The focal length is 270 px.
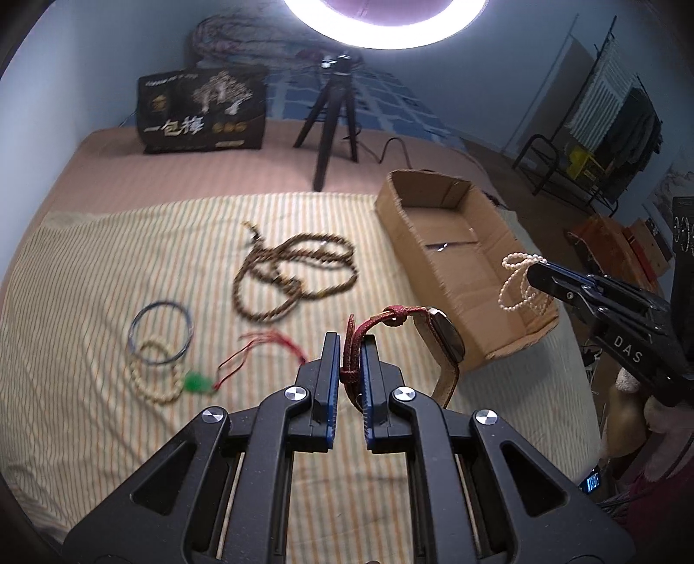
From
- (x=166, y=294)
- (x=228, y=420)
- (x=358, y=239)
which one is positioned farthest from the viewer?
(x=358, y=239)

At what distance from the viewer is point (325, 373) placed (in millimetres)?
88

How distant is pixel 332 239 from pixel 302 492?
27.4 cm

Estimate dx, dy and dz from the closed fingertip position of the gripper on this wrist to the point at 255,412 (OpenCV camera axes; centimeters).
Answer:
(-2.9, 0.8, -5.8)

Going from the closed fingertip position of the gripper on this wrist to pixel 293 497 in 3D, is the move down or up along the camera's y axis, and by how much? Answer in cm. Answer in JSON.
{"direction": "down", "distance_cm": 15.0}

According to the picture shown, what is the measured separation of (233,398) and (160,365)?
0.08 meters

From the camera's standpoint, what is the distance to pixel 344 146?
480 mm

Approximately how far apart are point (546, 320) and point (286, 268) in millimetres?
334

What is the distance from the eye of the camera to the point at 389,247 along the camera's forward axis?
1.118 ft

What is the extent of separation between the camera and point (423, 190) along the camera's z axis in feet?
1.24

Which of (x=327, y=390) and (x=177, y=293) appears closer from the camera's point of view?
(x=327, y=390)

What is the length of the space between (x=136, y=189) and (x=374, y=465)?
1.529ft

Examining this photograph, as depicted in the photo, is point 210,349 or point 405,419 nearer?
point 405,419

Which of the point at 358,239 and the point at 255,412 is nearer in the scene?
the point at 255,412

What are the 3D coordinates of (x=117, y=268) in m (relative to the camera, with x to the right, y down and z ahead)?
(-0.268, -0.006, 0.226)

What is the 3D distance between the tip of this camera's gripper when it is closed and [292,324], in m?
0.13

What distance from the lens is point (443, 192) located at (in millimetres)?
393

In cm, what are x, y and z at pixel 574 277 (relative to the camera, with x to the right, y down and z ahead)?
(15.1, 0.2, 13.1)

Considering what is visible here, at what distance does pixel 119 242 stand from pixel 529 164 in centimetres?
267.3

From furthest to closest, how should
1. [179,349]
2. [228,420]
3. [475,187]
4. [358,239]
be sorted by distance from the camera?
[475,187]
[358,239]
[179,349]
[228,420]

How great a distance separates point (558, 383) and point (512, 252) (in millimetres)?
214

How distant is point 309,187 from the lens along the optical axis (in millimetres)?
386

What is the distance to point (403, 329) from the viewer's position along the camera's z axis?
276 millimetres

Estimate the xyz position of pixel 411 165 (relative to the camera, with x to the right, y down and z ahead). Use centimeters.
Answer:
(12.9, -21.7, 49.5)

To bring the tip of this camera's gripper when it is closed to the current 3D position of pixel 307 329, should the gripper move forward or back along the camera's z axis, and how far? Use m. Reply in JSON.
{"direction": "forward", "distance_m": 0.122}

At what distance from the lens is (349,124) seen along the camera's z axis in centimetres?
38.7

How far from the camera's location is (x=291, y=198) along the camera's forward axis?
349mm
